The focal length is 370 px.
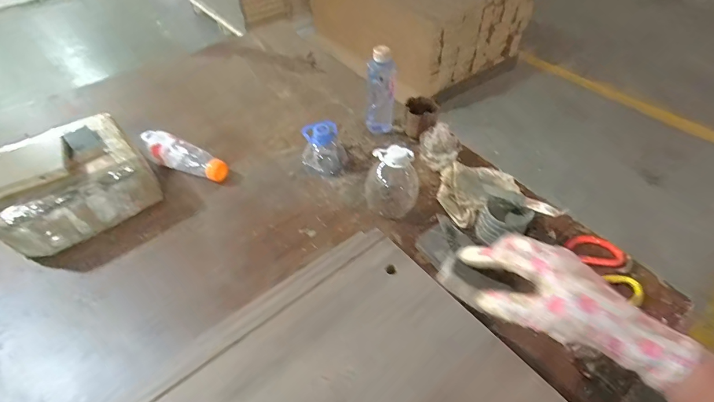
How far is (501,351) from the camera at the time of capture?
38.6cm

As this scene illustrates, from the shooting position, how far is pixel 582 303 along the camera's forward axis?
299mm

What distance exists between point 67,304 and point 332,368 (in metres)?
0.436

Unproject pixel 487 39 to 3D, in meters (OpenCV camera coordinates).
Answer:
(0.704, -0.873, 2.006)

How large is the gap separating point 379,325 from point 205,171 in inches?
17.90

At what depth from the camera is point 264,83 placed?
922 millimetres

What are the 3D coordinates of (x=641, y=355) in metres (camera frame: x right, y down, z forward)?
(0.217, 0.118, 0.283)

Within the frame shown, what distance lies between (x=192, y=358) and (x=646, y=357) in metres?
0.415

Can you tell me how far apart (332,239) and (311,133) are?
0.681ft

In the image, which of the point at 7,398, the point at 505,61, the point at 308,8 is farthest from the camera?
the point at 308,8

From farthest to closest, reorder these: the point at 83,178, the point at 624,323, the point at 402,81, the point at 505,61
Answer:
the point at 505,61
the point at 402,81
the point at 83,178
the point at 624,323

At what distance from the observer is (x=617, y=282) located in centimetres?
56.4

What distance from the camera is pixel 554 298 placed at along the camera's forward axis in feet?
1.013

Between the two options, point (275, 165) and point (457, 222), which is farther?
point (275, 165)

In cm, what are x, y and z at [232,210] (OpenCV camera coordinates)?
(-22.0, 1.7, 65.8)

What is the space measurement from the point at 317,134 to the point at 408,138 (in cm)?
21.0

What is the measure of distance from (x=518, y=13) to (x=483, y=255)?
2125mm

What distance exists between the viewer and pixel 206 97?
883mm

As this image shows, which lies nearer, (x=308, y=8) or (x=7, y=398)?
(x=7, y=398)

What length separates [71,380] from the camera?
47.1 cm

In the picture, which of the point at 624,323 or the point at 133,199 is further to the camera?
the point at 133,199

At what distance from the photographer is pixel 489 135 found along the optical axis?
6.537 feet

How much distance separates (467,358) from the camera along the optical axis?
0.389 meters
